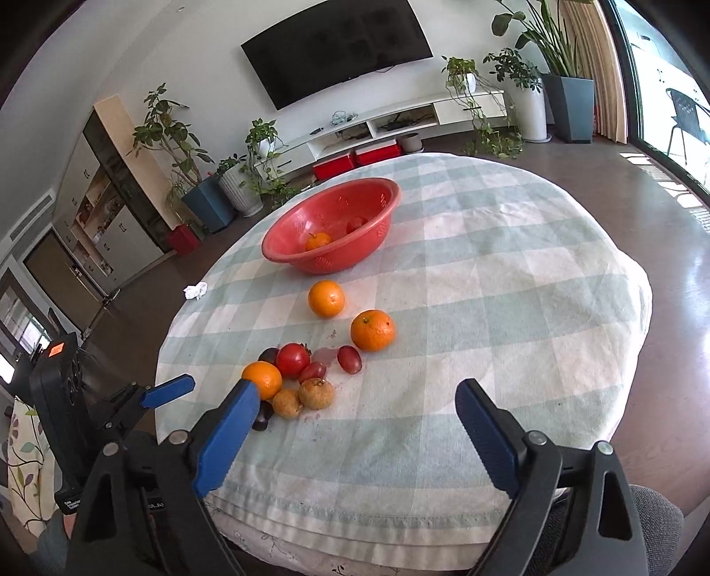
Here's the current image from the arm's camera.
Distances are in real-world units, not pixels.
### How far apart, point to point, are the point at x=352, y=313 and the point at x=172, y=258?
345.9 cm

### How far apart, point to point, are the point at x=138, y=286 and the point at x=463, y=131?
427.3 cm

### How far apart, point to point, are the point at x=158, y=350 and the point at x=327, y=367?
186.1 cm

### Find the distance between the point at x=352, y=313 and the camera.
28.0 cm

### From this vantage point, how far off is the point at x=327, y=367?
24.6 cm

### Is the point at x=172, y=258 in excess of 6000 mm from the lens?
nope

